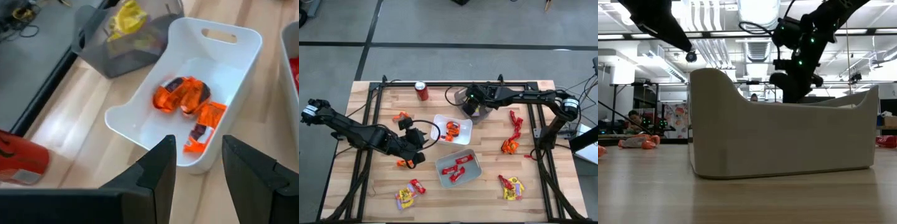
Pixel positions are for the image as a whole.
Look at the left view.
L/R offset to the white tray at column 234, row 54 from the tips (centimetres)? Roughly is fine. 7 to the right
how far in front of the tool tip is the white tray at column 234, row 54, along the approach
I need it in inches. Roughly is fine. 9
